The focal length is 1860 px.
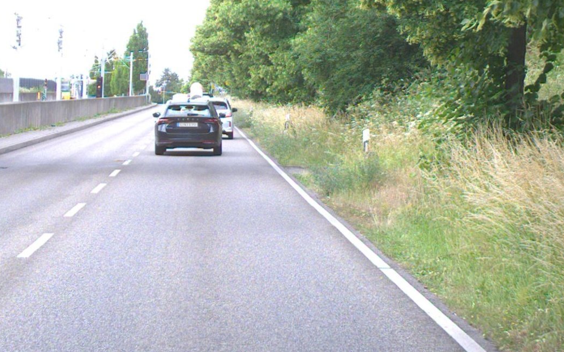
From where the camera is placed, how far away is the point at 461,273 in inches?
637

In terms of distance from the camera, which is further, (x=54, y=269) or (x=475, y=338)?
(x=54, y=269)

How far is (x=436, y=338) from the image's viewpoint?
12.2 m

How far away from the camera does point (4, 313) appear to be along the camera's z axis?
1334 centimetres

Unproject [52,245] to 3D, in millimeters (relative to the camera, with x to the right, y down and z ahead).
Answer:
(-2422, 721, 19555)

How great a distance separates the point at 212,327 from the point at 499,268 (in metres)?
4.25

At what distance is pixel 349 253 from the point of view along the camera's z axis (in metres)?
18.9

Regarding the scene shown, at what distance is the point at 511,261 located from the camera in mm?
16158

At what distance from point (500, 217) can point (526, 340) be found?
5.34m

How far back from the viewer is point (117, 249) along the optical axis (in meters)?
19.0

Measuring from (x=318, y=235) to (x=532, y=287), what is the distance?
751cm

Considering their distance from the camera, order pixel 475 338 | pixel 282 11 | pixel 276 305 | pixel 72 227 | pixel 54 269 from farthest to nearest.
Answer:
pixel 282 11, pixel 72 227, pixel 54 269, pixel 276 305, pixel 475 338

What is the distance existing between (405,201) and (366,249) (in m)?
6.86

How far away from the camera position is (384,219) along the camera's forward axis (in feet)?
77.1

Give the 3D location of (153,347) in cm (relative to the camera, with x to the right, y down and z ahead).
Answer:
(-80, 107, 1167)

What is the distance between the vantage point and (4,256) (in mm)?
18039

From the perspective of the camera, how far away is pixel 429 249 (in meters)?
19.1

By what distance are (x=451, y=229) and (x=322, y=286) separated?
13.2 ft

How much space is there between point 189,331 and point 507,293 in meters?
2.93

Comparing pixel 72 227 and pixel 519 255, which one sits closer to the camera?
pixel 519 255

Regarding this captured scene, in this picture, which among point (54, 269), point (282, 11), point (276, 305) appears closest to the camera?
point (276, 305)

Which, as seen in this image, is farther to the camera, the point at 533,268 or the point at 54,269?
the point at 54,269

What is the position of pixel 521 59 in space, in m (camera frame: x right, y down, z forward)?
(3.12, -1.52, 24.33)
